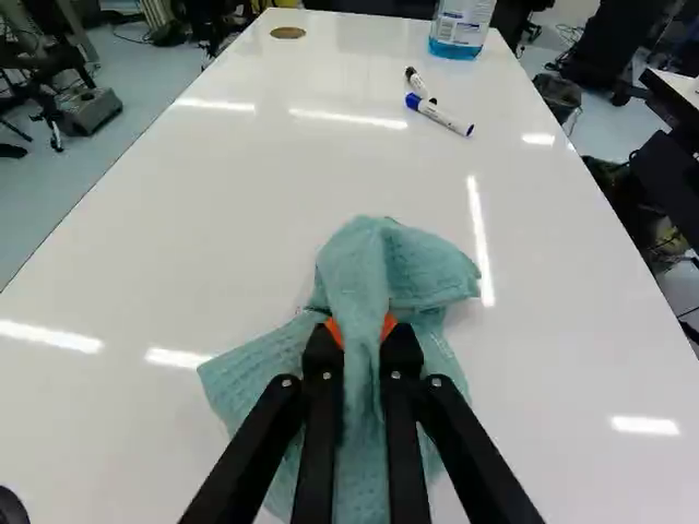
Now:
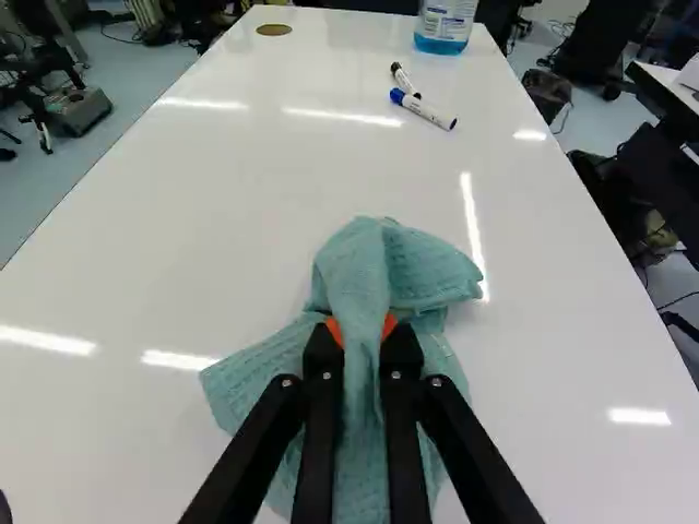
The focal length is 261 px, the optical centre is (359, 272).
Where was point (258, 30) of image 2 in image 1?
[272, 32]
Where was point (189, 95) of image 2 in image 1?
[203, 97]
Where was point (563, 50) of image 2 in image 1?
[571, 55]
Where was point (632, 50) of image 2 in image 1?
[642, 56]
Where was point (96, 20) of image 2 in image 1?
[107, 20]
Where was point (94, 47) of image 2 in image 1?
[105, 47]
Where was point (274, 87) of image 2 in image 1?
[290, 91]
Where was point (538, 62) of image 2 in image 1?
[547, 66]
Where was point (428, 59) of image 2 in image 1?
[443, 64]
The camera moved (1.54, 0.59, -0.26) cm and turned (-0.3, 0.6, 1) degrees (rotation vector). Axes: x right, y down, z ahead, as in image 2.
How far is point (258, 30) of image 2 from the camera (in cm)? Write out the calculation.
Same point in image 1: (272, 32)
Lens distortion: small
With the camera's turn undone = (272, 32) rotated by (0.3, -0.6, -1) degrees = (264, 30)
Parallax in x = 264 - 258 = 6 px, too small to triangulate
Depth ≈ 55.8 cm
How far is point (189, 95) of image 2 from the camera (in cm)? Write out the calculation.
Same point in image 1: (203, 97)
Lens distortion: small
With the camera's turn undone = (203, 97) rotated by (0.3, -0.6, -1) degrees = (196, 97)
Parallax in x = 196 - 189 = 7 px, too small to triangulate
Depth ≈ 39.1 cm
